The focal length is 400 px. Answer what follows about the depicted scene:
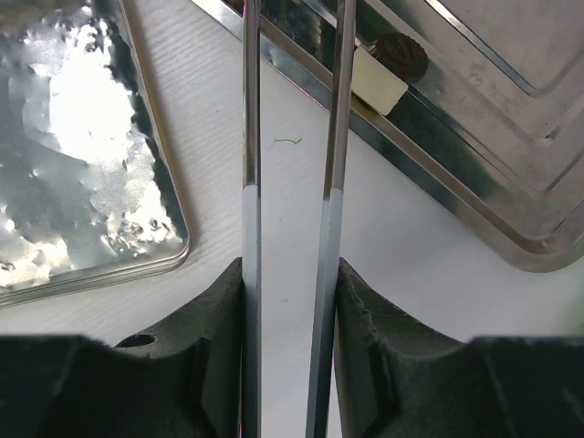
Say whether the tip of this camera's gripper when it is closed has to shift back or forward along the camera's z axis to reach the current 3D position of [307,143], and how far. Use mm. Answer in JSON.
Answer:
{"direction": "forward", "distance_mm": 95}

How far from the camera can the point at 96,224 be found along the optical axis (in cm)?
25.3

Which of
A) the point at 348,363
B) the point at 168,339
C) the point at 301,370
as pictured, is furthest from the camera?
the point at 301,370

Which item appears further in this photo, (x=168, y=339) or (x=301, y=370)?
(x=301, y=370)

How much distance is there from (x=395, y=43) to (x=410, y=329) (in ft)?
0.614

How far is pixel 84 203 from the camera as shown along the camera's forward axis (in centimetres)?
25.1

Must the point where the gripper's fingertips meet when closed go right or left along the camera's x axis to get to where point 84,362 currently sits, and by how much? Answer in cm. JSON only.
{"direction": "left", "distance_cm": 2.0}

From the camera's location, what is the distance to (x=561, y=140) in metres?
0.241

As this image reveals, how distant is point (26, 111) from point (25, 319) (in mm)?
140

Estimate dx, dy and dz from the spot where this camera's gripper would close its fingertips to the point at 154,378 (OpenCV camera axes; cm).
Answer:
(-1.7, 0.3, -10.0)

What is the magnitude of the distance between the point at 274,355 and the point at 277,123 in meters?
0.157

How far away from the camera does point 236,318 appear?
0.110m

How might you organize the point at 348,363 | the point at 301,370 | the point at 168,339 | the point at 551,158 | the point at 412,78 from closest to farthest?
the point at 168,339
the point at 348,363
the point at 412,78
the point at 551,158
the point at 301,370

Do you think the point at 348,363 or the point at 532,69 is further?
the point at 532,69

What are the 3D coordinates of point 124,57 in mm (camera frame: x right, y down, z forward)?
(-99, -95, 232)

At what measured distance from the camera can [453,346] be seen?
70 millimetres

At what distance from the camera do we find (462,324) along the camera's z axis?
0.883 feet

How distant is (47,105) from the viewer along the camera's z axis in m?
0.238

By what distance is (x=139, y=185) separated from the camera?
0.814 feet

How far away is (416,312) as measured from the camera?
0.268 metres

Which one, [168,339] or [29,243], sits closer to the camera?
[168,339]

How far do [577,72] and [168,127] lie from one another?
24.9cm

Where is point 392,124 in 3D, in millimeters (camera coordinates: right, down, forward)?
(62, -58, 240)

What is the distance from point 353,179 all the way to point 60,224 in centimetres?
19.0

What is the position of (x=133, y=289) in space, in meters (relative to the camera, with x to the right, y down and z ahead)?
(-0.106, 0.048, 0.265)

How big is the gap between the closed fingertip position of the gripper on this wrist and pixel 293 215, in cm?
10.7
